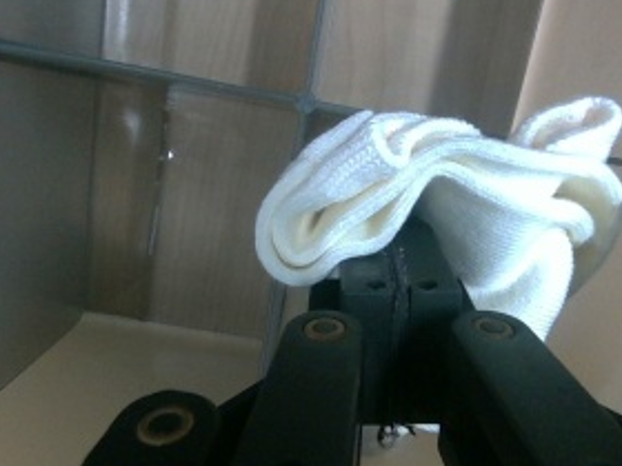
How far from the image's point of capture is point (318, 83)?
5.13 inches

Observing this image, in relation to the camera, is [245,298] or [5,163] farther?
[245,298]

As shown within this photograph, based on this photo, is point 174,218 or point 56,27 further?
point 174,218

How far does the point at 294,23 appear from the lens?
0.13 meters

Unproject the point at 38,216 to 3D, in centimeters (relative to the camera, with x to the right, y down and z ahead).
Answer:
(-6.4, -0.4, 11.7)

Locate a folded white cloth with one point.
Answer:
[440, 209]

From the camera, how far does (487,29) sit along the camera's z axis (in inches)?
4.92

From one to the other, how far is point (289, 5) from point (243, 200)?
5.4 cm

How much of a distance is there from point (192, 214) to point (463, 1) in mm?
93

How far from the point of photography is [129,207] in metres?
0.14

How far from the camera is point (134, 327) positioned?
147mm

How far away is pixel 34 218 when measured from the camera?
0.379 ft

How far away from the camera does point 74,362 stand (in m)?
0.13

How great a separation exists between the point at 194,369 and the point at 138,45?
89mm

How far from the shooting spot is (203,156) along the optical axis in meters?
0.14

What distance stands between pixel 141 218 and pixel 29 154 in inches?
1.47

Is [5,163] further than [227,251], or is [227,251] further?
[227,251]

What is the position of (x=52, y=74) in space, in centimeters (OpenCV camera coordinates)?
(-5.9, -3.6, 11.3)
